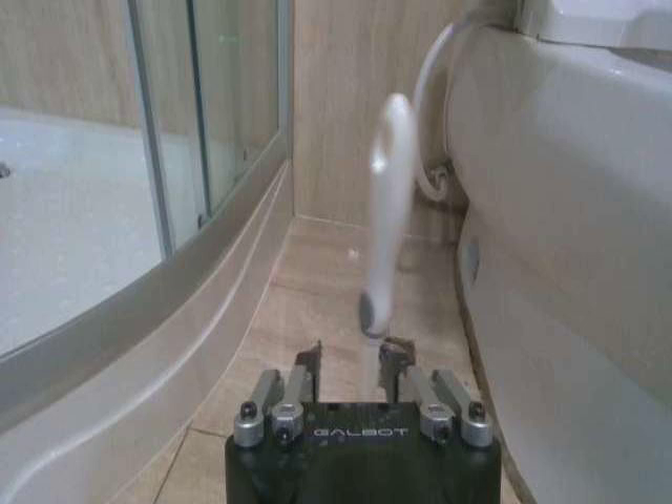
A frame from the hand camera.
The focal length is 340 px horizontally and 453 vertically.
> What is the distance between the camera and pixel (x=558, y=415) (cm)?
40.3 centimeters
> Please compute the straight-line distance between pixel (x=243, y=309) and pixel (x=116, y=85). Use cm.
62.9 centimeters
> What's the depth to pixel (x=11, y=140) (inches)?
34.2 inches
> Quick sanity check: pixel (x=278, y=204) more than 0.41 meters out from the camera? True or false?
true
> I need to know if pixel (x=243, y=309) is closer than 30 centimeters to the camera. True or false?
false
